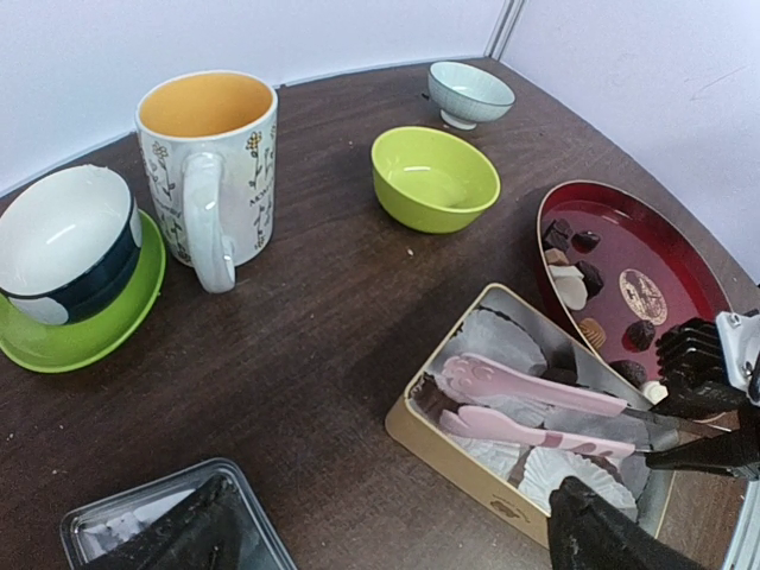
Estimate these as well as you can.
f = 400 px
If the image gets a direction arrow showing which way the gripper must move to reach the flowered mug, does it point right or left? left
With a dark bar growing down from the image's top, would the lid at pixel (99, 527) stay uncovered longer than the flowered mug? yes
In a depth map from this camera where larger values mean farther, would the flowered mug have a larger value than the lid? yes
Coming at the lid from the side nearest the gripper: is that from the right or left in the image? right
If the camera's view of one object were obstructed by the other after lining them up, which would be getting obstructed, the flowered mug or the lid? the flowered mug
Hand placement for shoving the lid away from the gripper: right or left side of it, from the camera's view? right
